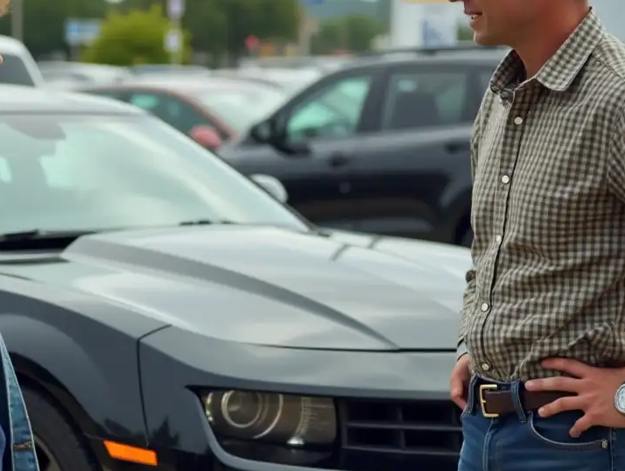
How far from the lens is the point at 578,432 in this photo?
2.67m

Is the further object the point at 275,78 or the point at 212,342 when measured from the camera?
the point at 275,78

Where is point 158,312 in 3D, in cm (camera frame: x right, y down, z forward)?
(-39, 19, 419)

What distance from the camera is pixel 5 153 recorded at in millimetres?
5263

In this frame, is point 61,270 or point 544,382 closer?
point 544,382

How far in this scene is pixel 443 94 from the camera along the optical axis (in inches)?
459

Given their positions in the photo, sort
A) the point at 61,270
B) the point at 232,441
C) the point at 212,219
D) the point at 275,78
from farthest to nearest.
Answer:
1. the point at 275,78
2. the point at 212,219
3. the point at 61,270
4. the point at 232,441

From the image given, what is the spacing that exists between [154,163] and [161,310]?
1.52m

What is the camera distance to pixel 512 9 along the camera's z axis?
9.13 feet

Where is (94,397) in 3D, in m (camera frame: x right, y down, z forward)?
(-0.52, 0.39, 4.01)

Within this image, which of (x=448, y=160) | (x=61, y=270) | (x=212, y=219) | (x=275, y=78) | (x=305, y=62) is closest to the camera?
(x=61, y=270)

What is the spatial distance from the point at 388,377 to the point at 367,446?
0.58 feet

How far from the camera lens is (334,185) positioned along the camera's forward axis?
1168 centimetres

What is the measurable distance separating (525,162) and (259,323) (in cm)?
156

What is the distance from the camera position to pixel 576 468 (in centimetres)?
268

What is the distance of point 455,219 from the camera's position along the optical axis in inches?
439

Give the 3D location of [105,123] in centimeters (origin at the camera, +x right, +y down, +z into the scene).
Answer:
(-71, -39, 578)

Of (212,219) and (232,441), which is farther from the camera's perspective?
(212,219)

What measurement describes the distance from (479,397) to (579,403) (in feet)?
0.73

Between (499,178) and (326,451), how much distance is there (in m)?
1.30

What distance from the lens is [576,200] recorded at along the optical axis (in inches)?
105

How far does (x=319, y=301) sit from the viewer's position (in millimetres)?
4420

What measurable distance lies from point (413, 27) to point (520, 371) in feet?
67.9
